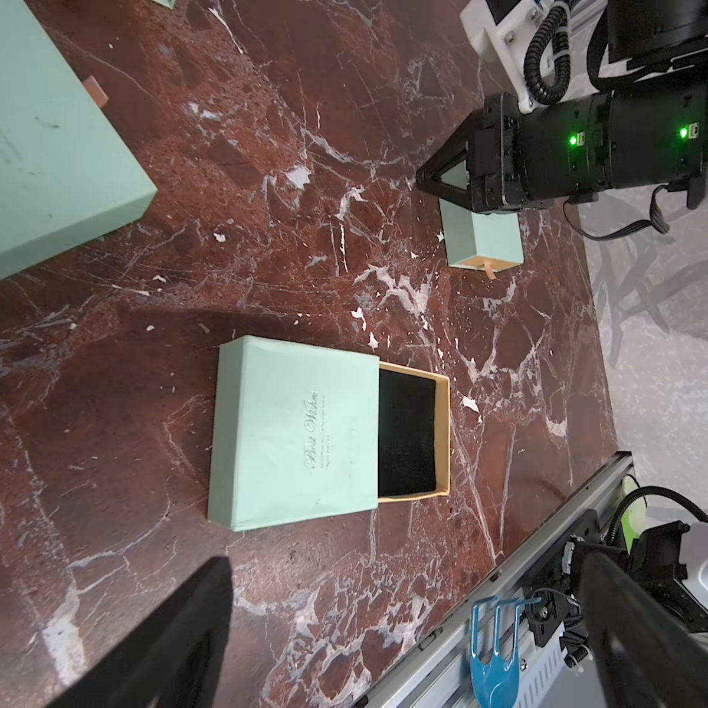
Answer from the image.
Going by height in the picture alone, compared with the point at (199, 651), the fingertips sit higher.
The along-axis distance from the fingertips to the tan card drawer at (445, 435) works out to 19 cm.
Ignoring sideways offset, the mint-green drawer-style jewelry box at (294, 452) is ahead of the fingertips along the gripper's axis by 11 cm.
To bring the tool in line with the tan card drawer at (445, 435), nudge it right.
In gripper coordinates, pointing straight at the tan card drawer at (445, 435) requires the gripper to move down.
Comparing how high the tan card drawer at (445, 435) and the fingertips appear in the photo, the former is higher.
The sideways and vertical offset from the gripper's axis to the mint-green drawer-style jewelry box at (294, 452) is 6 cm to the left and 5 cm down.
